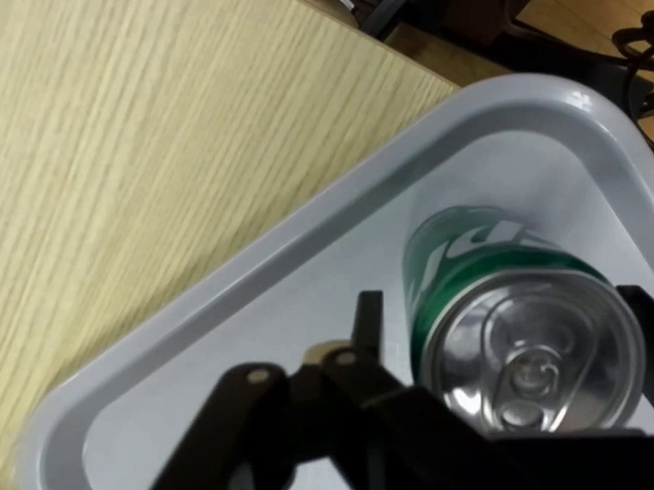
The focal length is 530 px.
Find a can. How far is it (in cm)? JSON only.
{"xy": [528, 354], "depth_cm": 13.0}
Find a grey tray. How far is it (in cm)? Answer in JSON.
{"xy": [528, 148], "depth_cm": 21.9}
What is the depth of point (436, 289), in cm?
13.6
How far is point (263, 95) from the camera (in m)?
0.216
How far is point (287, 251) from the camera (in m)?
0.215
